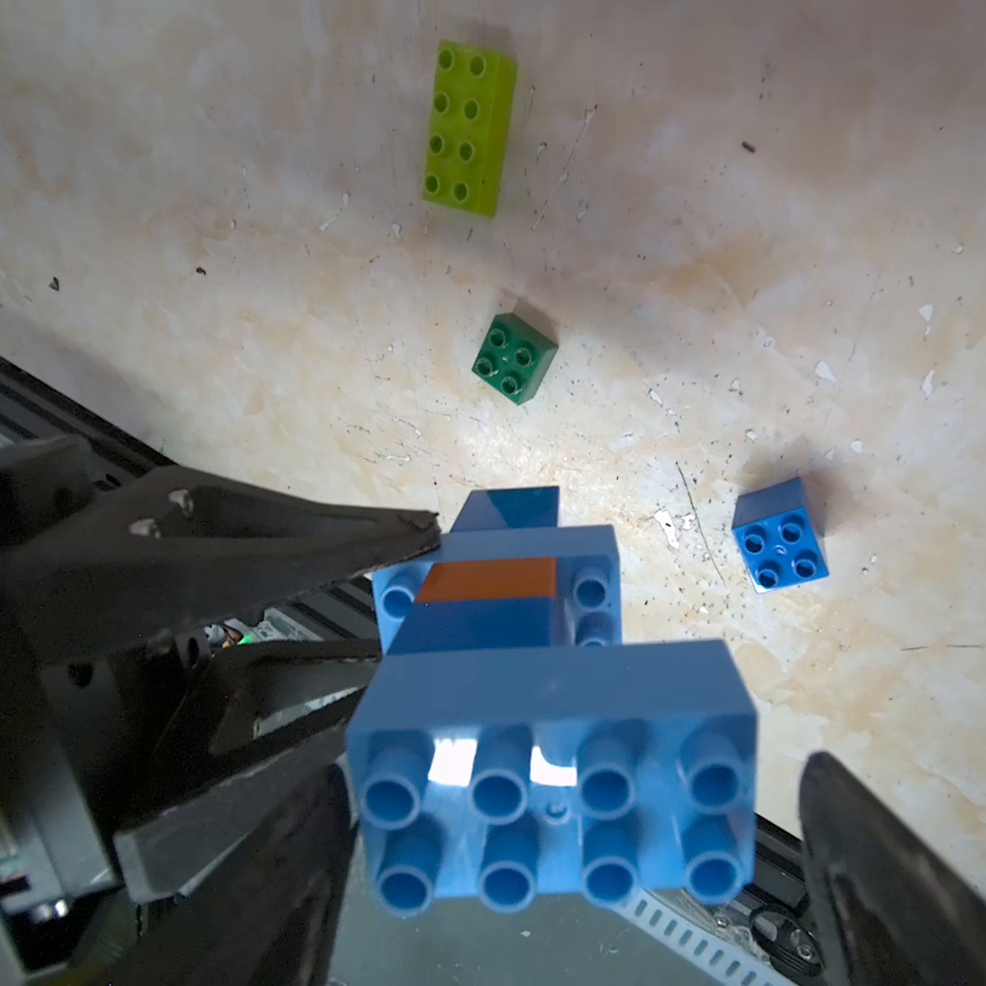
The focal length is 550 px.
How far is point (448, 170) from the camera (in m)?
0.263
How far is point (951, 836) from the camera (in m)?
0.291
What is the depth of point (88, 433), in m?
0.449
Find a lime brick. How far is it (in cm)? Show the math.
Pixel: (472, 94)
Endpoints: (429, 122), (506, 134)
Apparent span = √((506 − 429)² + (134 − 122)²) = 78 px
Actual span ≈ 3.6 cm
Depth = focal length × actual span ÷ apparent span = 550 × 3.6 ÷ 78 = 25.4 cm
